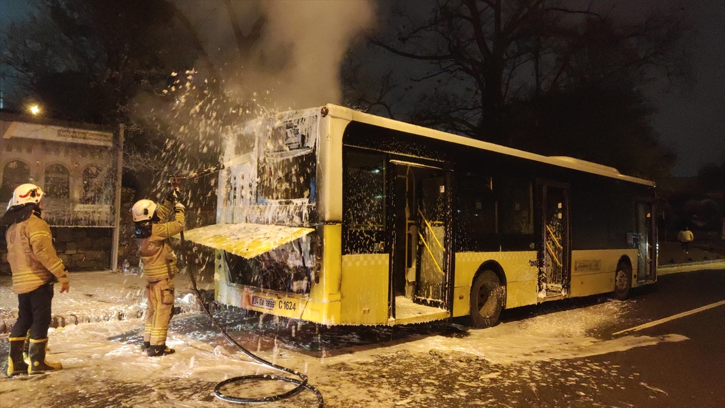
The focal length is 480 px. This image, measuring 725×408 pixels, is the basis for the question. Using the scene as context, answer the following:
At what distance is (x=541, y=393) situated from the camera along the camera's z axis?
16.1 ft

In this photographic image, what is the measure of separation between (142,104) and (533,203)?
1107 cm

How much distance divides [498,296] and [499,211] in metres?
1.44

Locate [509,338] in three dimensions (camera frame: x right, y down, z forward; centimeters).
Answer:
(228, 209, 743)

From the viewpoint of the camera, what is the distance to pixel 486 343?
275 inches

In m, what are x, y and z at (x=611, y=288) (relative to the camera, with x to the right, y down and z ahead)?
(5.87, 2.00, 11.24)

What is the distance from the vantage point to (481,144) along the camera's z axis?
7.87 meters

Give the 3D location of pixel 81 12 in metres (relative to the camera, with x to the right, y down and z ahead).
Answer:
(-8.88, -6.04, 15.08)

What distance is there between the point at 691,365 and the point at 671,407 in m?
1.92

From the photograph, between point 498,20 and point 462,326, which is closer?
point 462,326

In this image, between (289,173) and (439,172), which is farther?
(439,172)

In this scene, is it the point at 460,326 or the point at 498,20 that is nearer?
the point at 460,326

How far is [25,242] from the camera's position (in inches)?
194

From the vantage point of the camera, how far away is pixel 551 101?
874 inches

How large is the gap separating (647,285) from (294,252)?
13.9m

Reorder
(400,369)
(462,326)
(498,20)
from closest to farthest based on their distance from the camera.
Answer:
(400,369) → (462,326) → (498,20)

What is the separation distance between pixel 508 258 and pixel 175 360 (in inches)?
217

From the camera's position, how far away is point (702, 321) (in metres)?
9.04

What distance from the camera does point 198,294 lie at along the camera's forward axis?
20.3ft

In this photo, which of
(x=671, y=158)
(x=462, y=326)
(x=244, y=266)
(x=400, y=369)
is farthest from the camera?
(x=671, y=158)

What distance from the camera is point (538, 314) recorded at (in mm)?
9719

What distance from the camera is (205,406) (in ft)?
13.8

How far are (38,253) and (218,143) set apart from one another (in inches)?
373
